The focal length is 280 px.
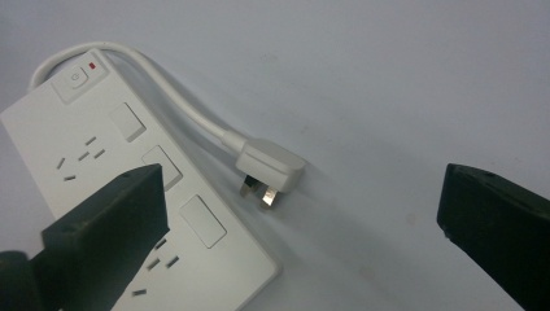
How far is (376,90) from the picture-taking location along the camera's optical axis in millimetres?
203

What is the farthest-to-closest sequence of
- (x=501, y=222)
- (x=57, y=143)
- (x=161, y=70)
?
(x=161, y=70) > (x=57, y=143) > (x=501, y=222)

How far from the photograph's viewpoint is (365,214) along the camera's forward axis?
0.576 feet

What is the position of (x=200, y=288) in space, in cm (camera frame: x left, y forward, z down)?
(3.9, 14.9, 7.1)

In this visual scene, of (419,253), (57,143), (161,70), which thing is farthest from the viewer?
(161,70)

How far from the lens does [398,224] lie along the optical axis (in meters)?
0.171

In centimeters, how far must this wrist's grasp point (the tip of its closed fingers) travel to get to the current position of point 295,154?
8.0

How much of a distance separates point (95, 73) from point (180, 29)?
8.1 centimetres

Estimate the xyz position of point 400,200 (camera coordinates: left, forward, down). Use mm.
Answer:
(-79, 176, 28)

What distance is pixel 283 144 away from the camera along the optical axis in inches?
7.78

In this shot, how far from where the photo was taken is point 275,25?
9.18 inches

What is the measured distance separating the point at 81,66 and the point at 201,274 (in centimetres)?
17.6

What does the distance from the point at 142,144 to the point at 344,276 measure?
15.0 centimetres

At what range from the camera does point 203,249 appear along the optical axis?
0.510 feet

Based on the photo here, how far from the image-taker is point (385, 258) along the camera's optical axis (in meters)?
0.166

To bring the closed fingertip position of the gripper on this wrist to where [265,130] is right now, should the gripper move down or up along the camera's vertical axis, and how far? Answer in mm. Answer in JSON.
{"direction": "up", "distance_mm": 24}

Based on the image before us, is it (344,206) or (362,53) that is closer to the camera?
(344,206)

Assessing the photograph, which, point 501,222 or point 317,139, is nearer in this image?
point 501,222

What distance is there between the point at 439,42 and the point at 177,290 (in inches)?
9.60

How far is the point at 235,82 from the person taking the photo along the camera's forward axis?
0.219m

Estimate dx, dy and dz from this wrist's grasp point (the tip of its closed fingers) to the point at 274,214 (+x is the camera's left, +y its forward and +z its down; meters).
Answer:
(0.009, 0.069, 0.032)

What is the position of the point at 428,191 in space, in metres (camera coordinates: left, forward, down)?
(-0.097, 0.176, 0.023)

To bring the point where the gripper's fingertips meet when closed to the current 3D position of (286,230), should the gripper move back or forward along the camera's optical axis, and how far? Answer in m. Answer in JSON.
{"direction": "forward", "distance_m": 0.065}

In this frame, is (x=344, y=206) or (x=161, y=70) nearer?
(x=344, y=206)

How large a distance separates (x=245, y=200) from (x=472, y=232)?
132 millimetres

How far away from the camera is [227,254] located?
0.153 m

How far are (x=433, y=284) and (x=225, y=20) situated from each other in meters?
0.246
